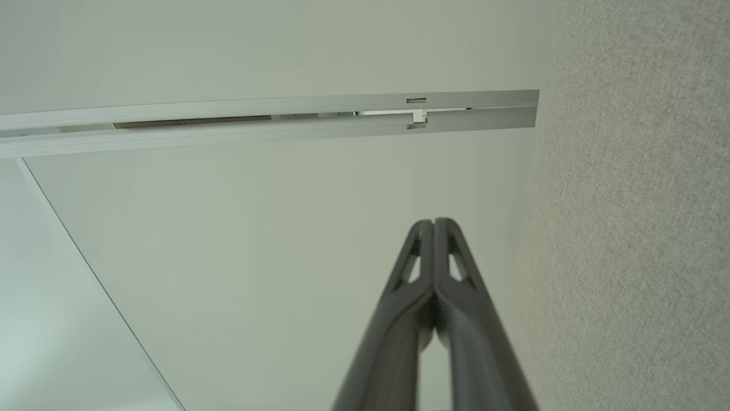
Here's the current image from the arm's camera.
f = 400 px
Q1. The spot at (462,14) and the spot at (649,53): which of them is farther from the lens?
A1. The spot at (462,14)

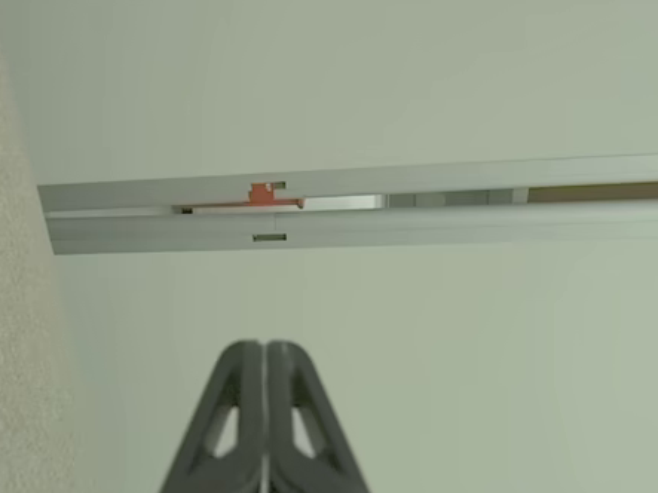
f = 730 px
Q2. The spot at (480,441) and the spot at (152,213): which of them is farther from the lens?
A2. The spot at (480,441)

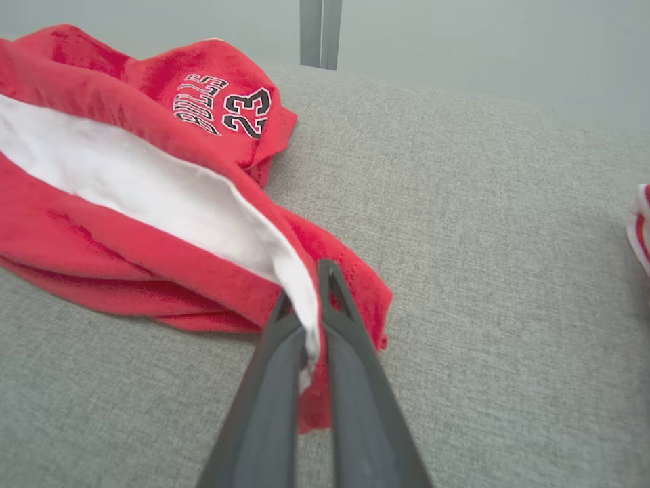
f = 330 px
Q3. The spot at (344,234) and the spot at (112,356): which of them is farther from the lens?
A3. The spot at (344,234)

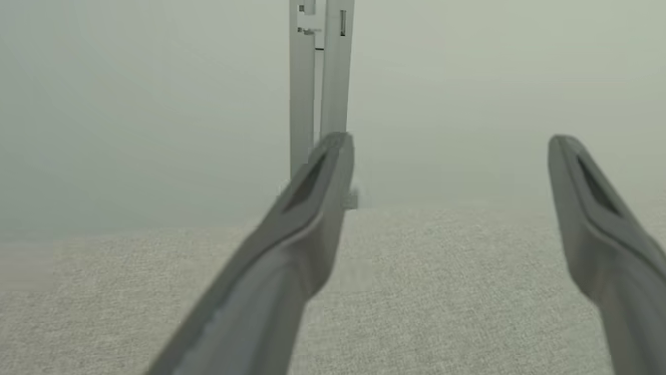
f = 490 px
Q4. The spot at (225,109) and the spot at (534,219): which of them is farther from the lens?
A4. The spot at (225,109)

